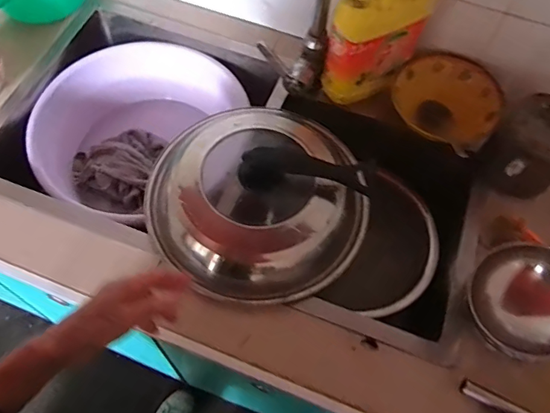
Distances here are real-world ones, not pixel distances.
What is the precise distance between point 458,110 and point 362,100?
0.17 m

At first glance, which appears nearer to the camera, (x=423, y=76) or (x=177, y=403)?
(x=423, y=76)

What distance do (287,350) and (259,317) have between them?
0.191 ft

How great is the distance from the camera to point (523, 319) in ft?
1.86

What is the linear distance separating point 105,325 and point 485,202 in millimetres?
574

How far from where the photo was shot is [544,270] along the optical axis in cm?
55.8

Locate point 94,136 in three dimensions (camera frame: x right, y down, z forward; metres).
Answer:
(-0.344, -0.134, 0.886)

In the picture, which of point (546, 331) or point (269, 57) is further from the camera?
point (269, 57)

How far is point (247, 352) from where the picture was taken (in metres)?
0.62

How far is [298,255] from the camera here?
0.63 metres

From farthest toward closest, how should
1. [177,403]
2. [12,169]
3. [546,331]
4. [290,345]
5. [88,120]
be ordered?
[177,403], [88,120], [12,169], [290,345], [546,331]

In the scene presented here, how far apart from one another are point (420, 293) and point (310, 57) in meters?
0.41

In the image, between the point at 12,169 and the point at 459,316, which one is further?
the point at 12,169

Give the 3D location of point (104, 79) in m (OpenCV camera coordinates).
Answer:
(-0.316, -0.235, 0.860)

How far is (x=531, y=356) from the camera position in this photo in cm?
55.3

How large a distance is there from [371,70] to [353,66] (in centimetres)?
3.4

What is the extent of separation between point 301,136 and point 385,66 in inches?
6.67

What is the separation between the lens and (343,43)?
68.9 centimetres

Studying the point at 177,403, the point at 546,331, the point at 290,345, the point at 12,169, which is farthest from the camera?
the point at 177,403

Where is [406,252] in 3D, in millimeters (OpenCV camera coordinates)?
(206, 73, 745)

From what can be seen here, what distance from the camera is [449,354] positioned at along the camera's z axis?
0.62m

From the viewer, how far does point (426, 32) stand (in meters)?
0.78

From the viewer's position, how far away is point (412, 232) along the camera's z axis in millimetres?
753
